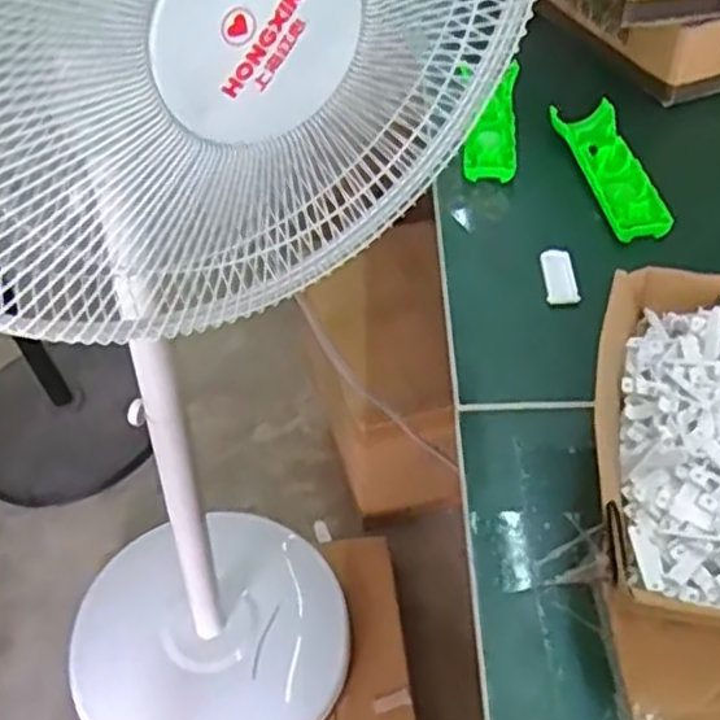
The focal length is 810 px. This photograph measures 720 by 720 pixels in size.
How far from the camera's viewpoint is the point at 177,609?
3.593 ft

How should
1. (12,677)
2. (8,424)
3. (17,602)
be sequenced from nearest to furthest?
(12,677), (17,602), (8,424)

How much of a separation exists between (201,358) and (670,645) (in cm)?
126.1

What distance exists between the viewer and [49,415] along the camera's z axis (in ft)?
4.810

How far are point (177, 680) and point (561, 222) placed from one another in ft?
2.517

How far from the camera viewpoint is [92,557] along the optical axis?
1.300 metres

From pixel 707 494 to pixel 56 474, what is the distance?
1.152 meters

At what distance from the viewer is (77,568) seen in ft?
4.244

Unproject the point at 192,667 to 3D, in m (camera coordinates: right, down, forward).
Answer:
(-0.217, 0.398, 1.051)

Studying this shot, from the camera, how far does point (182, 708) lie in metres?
1.023

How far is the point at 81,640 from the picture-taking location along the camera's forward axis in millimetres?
1078

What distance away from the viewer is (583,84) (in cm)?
73.2

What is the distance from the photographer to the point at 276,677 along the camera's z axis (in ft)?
3.421

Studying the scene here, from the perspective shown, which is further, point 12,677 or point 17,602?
point 17,602

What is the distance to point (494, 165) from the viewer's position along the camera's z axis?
2.247 feet

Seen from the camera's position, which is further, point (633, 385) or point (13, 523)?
point (13, 523)

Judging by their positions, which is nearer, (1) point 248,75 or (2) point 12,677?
(1) point 248,75

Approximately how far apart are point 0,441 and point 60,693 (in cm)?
54.4

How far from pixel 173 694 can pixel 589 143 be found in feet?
2.699

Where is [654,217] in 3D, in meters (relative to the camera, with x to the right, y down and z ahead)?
(0.224, -0.109, 0.622)

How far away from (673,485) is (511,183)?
32.9 cm

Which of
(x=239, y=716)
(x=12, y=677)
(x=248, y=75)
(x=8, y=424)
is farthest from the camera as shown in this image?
(x=8, y=424)

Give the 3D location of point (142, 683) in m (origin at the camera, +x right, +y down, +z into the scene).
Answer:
(-0.280, 0.415, 1.042)
